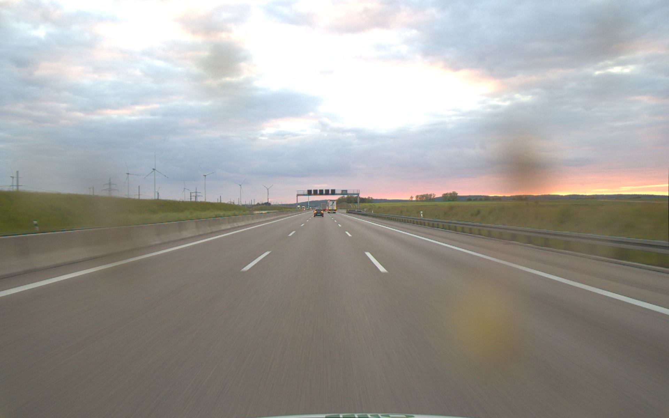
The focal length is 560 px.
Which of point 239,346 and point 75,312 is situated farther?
point 75,312

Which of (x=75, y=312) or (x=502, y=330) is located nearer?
(x=502, y=330)

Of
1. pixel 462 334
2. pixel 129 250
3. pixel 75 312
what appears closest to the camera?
pixel 462 334

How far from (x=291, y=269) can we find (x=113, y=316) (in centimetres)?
634

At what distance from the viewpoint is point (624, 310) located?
8600 mm

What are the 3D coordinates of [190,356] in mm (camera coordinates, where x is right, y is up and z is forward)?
(-1509, -1459, 5692)

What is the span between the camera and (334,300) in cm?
922

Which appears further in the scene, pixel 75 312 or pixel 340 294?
pixel 340 294

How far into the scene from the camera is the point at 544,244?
23.4 m

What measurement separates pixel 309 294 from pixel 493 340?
4.18 meters

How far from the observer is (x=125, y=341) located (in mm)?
6374

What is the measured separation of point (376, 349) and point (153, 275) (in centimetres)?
790

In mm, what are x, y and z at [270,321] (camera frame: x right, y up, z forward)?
(-935, -1493, 7607)

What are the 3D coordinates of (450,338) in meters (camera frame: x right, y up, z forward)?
(1.29, -1.48, 6.60)

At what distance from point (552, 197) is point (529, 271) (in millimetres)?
18228

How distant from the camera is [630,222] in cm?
2179

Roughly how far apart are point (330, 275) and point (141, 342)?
657 cm

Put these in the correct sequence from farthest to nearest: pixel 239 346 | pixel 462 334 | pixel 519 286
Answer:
pixel 519 286 > pixel 462 334 > pixel 239 346

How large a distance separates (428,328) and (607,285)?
224 inches

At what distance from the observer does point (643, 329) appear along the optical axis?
7.27 metres

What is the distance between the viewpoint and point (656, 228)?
20.1m

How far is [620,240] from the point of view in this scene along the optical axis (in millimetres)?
16839

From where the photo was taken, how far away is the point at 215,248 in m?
20.9
